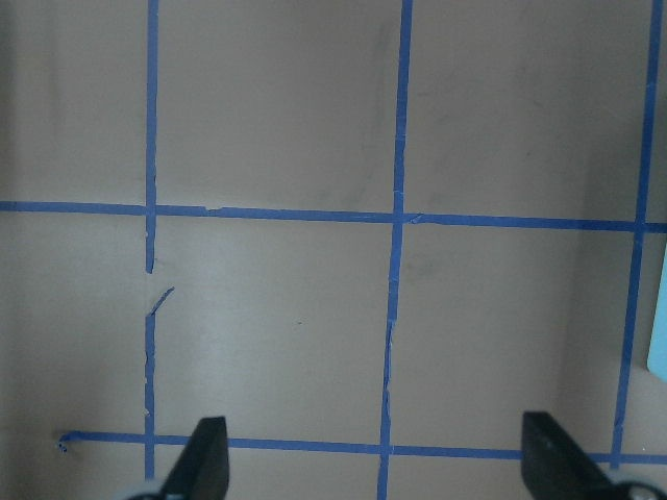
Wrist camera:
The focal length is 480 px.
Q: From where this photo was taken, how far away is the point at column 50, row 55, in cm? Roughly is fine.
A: around 47 centimetres
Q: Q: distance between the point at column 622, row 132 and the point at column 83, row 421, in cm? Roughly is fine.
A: around 62 centimetres
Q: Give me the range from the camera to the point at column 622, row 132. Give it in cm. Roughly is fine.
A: around 47 centimetres
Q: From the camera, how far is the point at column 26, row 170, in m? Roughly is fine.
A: around 0.48 metres
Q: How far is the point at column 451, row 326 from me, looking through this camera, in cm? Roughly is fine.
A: around 49 centimetres
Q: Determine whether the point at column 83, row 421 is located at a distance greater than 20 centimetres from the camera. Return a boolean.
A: true
